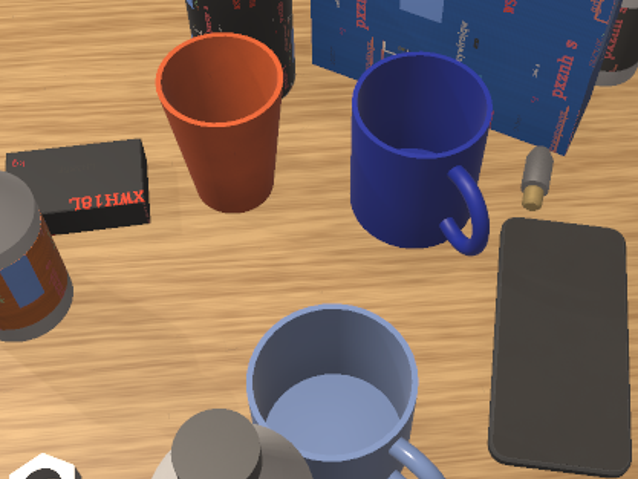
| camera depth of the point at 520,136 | 62.9 centimeters |
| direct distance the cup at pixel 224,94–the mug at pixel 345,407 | 20.4 centimeters |
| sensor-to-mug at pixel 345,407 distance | 52.7 centimeters |
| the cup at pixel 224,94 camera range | 58.7 centimeters |
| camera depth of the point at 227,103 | 59.3 centimeters |
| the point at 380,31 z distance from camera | 61.4 centimeters |
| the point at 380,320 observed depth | 47.1 centimeters |
